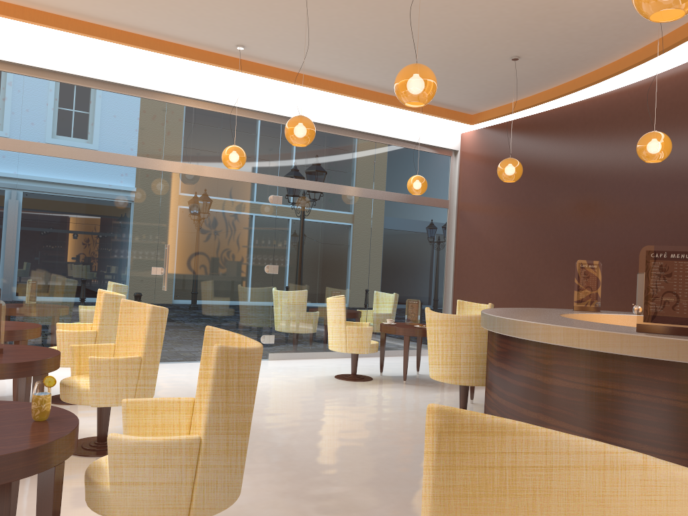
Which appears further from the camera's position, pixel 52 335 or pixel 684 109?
pixel 52 335

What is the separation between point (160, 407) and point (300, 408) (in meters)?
3.01

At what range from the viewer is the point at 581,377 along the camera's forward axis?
2.93 m

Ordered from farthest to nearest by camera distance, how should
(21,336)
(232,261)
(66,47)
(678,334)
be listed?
(232,261) > (66,47) > (21,336) > (678,334)

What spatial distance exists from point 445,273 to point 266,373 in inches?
159

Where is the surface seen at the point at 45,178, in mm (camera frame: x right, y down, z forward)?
(-3528, -941, 7039)

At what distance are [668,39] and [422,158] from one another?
4.26 meters

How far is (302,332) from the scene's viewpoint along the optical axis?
28.8ft

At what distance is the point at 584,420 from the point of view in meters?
2.90

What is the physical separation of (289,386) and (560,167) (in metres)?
4.80

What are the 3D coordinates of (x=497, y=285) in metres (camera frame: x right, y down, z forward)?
(2.39, 0.43, 9.27)

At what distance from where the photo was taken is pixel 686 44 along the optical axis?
6225 mm

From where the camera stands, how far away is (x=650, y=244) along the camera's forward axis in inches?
270

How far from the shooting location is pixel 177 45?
7.29m

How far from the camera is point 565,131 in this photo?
325 inches

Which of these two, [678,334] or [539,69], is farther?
[539,69]

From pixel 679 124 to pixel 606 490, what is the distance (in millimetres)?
6516

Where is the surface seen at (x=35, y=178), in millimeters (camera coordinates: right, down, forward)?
(-3615, -934, 6992)

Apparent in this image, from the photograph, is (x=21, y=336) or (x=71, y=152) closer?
(x=21, y=336)

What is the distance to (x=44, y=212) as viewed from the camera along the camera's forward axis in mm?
7035

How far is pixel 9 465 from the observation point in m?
1.89

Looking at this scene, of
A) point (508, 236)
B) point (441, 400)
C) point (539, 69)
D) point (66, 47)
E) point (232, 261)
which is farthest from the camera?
point (508, 236)

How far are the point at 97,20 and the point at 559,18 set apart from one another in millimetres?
5014
